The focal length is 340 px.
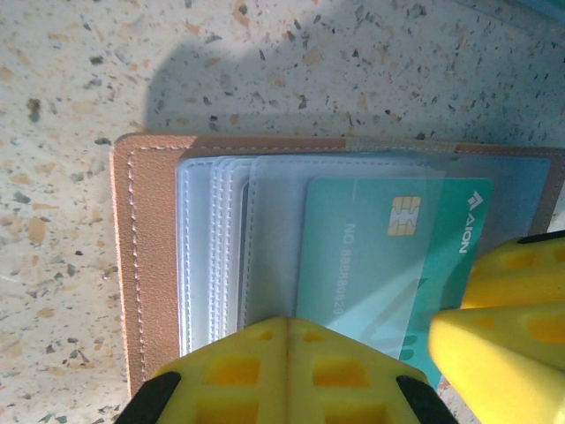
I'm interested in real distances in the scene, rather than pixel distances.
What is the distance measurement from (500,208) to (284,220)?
0.313ft

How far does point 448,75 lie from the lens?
10.9cm

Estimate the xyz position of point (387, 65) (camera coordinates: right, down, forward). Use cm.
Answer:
(3.0, -4.2, 9.8)

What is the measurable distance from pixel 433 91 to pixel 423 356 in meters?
0.09

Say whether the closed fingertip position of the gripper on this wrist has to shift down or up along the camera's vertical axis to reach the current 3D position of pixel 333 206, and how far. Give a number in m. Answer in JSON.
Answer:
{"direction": "up", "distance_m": 0.036}

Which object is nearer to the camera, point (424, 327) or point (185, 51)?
point (185, 51)

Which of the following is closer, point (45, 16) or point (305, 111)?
point (45, 16)

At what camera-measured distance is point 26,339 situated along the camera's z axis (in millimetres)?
77

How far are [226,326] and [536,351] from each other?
0.07 m

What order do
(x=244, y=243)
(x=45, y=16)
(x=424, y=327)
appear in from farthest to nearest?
(x=424, y=327) > (x=244, y=243) > (x=45, y=16)

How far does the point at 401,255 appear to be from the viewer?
0.314 ft

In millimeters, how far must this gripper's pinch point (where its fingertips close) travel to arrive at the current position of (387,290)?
32

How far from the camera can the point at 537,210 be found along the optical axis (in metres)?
0.14

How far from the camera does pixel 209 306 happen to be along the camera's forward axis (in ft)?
0.29

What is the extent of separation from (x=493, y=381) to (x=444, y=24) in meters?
0.10

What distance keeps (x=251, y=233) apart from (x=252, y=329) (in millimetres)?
23

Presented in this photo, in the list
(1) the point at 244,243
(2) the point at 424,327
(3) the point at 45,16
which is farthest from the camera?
(2) the point at 424,327

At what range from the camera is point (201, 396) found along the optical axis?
0.06m

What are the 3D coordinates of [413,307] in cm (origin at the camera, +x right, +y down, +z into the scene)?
(4.0, 2.9, 10.4)

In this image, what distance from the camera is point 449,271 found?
0.335 feet

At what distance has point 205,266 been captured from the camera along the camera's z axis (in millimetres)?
85

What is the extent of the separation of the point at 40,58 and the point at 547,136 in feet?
0.58

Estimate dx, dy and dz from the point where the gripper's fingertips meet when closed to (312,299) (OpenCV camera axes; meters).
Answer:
(0.007, -0.010, 0.001)

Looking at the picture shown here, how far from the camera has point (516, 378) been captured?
0.253ft

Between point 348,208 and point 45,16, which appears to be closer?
point 45,16

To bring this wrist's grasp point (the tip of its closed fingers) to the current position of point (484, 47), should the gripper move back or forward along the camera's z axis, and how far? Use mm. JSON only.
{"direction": "forward", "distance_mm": 20}

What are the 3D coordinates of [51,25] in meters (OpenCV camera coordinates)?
(-0.043, -0.034, 0.063)
